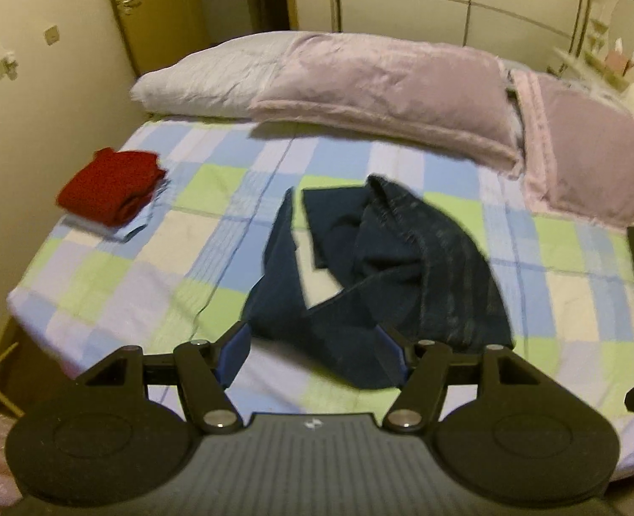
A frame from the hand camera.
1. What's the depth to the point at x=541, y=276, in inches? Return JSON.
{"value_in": 21.2}
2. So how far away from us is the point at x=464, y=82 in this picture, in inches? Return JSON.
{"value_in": 28.2}
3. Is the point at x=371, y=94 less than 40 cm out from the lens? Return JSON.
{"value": false}
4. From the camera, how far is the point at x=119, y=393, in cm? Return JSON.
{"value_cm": 6.2}
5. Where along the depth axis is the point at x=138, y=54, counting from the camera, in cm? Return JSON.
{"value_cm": 147.2}
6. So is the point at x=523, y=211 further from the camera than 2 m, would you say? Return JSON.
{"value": false}
